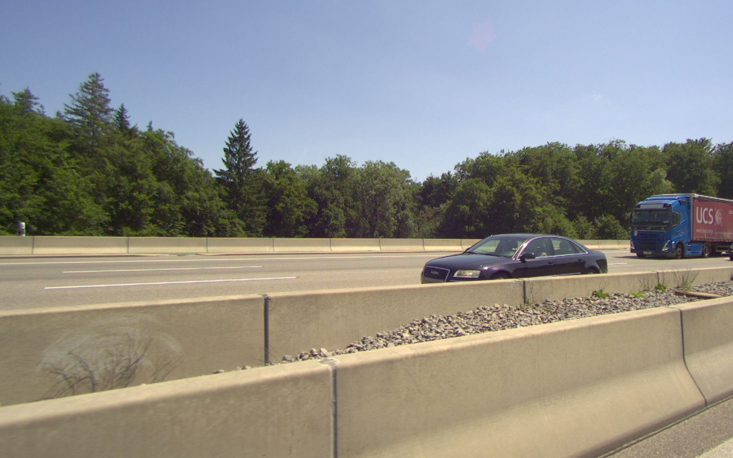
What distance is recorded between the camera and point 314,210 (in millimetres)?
78597

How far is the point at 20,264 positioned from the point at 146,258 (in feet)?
12.4

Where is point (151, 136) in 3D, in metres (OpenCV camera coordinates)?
(-26.78, -11.09, 52.75)

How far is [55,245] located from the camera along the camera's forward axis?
1891cm

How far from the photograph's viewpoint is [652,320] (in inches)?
137

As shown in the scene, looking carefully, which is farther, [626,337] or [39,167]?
[39,167]

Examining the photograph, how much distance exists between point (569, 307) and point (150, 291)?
8.10m

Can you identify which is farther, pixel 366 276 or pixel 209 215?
pixel 209 215

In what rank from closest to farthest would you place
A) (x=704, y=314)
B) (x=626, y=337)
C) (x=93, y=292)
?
(x=626, y=337)
(x=704, y=314)
(x=93, y=292)

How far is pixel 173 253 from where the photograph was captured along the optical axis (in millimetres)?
19742

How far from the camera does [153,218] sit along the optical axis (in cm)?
5655

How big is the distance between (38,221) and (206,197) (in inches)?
861

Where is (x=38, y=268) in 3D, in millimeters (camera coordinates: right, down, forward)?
(-9971, 1145, 12991)

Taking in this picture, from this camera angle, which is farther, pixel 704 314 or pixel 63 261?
pixel 63 261

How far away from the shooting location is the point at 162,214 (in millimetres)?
52533

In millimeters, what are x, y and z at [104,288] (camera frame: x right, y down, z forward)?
(-5677, 1247, 9189)

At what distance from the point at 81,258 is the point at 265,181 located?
58.3 metres

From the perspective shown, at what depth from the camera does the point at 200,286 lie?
9.80 meters

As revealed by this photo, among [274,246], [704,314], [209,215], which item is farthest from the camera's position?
[209,215]

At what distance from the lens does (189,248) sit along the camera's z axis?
846 inches

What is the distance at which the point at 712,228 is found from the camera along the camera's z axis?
92.2ft

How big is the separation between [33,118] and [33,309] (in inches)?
1995

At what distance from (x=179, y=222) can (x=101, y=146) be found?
44.5 ft
